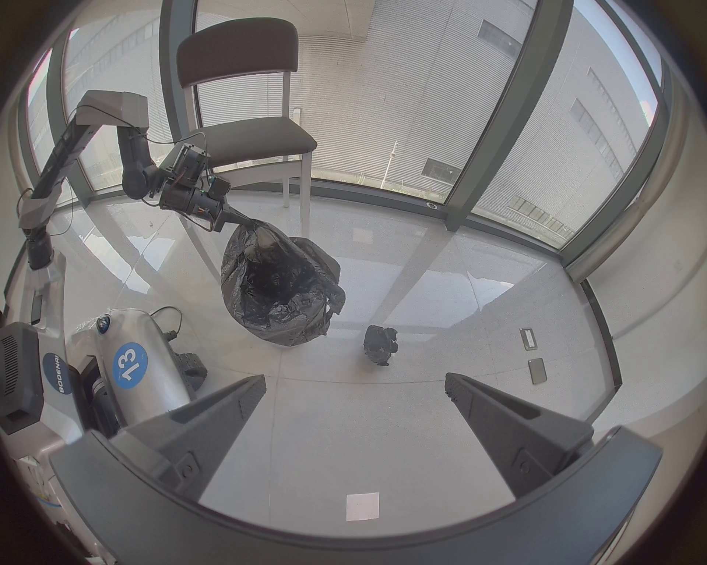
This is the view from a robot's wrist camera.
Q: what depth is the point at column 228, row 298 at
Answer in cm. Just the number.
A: 34.4
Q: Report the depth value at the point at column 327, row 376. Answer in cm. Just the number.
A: 52.0
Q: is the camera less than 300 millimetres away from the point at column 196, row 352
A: Nope
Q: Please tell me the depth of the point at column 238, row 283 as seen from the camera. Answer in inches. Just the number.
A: 14.5
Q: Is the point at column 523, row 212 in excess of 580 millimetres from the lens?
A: Yep
